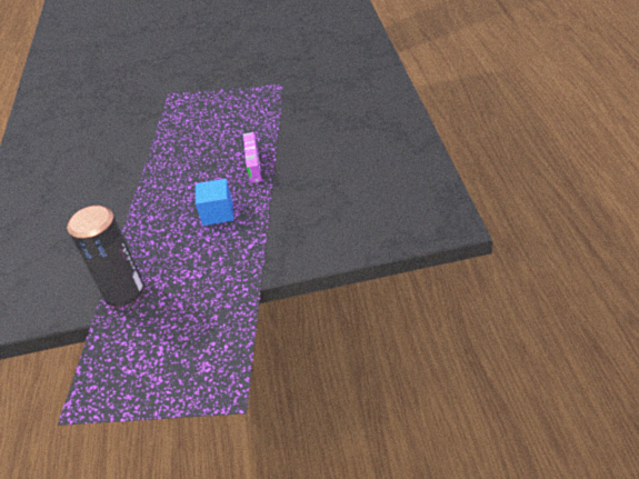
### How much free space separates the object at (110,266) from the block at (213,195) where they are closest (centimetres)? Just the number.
11.8

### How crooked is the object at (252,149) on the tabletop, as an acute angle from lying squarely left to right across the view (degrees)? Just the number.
82

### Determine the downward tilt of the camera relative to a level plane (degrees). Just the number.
44

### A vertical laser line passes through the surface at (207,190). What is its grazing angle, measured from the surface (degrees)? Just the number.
90

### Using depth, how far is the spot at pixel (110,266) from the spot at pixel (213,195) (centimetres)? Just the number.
18.6

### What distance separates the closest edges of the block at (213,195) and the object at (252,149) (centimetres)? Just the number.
4.4

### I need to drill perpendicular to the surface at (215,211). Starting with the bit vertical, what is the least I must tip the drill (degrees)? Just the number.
90

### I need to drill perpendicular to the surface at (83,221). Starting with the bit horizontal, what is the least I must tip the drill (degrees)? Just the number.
90

